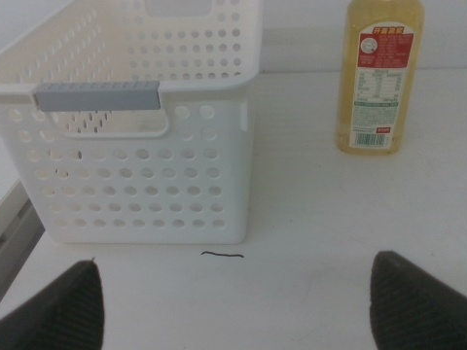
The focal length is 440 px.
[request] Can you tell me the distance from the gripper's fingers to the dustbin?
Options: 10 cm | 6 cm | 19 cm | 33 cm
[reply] 19 cm
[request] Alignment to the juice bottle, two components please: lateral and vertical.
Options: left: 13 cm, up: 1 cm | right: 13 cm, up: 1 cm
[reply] right: 13 cm, up: 1 cm
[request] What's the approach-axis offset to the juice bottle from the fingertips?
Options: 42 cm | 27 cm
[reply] 27 cm
